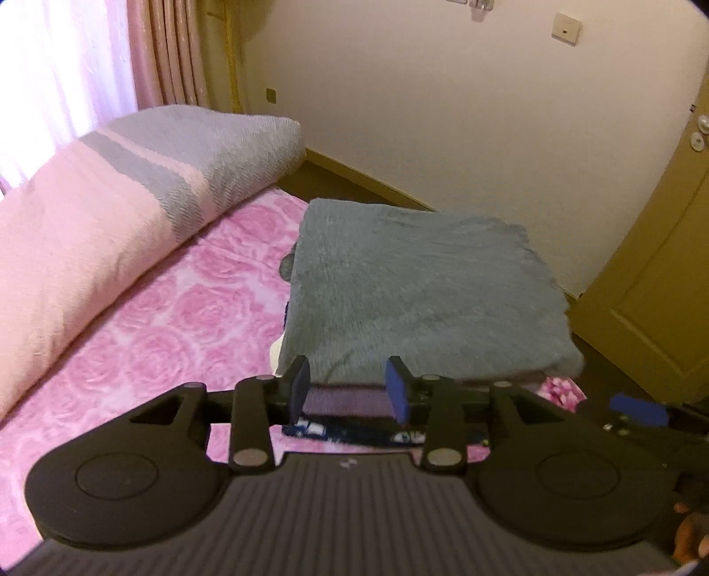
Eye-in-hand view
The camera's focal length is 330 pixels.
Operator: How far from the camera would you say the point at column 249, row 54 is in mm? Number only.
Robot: 1383
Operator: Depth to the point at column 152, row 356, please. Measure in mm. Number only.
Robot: 433
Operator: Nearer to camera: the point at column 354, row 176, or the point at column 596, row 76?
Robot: point at column 596, row 76
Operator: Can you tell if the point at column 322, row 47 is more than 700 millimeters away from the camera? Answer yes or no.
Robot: yes
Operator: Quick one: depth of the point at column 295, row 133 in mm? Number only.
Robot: 692
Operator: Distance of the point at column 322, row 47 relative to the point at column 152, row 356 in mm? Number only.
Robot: 1403
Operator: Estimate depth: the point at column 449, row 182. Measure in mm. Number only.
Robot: 1298
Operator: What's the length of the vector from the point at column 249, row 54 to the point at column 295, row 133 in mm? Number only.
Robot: 1217
